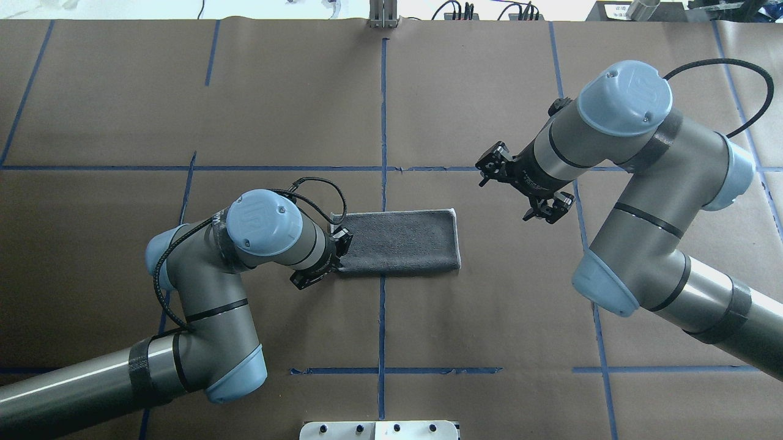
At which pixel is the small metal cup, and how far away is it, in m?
(639, 10), 1.079 m
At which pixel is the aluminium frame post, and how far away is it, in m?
(383, 14), 0.992 m
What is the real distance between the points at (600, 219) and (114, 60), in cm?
112.8
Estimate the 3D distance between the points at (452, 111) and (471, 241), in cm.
30.4
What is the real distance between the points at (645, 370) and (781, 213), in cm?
45.0
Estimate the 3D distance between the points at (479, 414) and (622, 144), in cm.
51.1
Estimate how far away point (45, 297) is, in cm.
79.3
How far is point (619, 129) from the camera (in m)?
0.425
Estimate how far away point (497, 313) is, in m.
0.792
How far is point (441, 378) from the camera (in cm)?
75.3
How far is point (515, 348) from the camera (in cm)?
77.0
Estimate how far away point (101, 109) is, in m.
0.938
